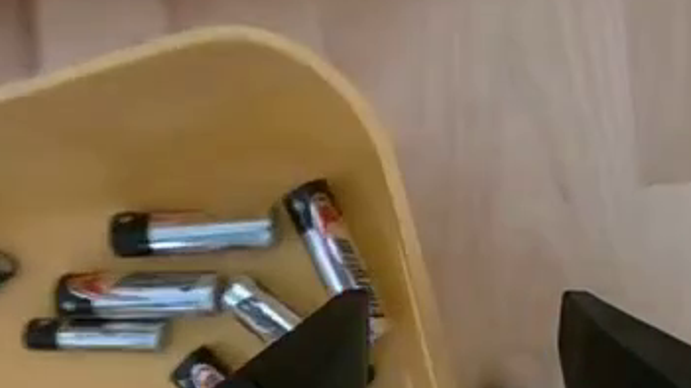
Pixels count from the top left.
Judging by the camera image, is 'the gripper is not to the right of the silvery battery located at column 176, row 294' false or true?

false

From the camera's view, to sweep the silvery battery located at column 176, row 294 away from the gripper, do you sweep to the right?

no

